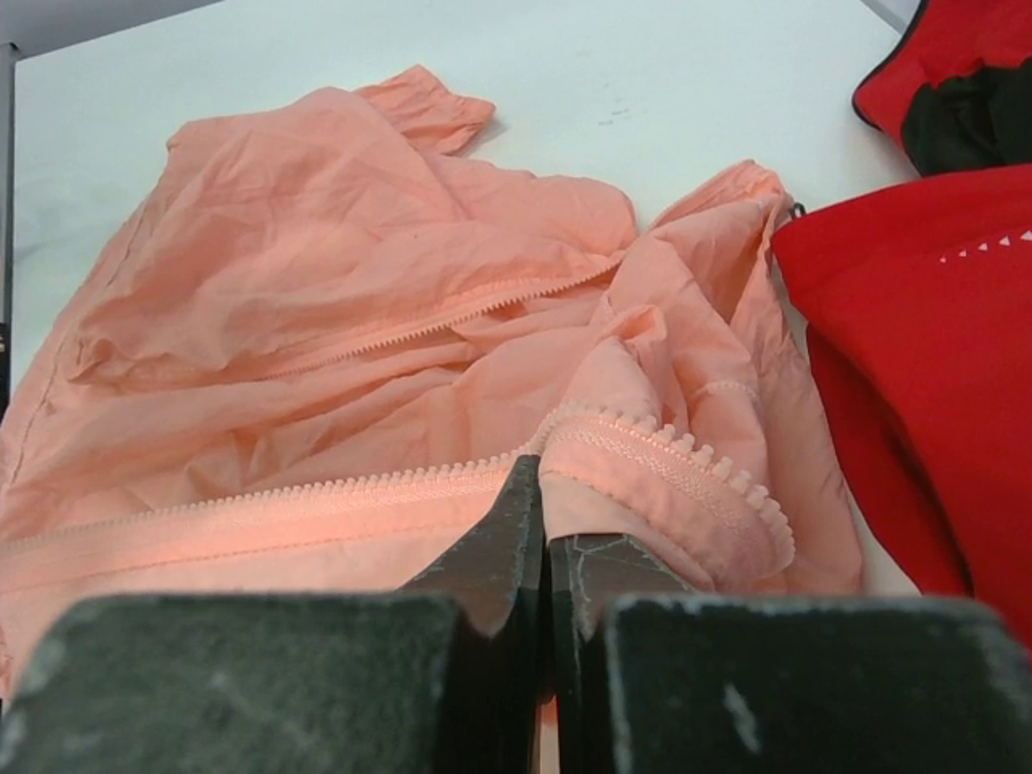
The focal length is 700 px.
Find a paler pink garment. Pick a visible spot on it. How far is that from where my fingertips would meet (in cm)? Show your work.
Where the fingertips would meet: pixel (548, 468), depth ≈ 15.0 cm
Paler pink garment: pixel (371, 313), depth ≈ 39.8 cm
Ahead = object depth − fingertip depth = 39.8 − 15.0 = 24.8 cm
Right of the fingertips ≈ -10.4 cm
Down from the fingertips ≈ -6.0 cm
Distance = √(ahead² + right² + down²) = √(24.8² + (-10.4)² + (-6.0)²) = 27.6 cm
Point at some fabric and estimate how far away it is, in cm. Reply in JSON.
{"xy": [1018, 289], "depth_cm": 29.1}
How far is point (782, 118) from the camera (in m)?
0.518
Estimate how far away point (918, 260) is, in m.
0.334
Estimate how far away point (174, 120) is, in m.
0.572
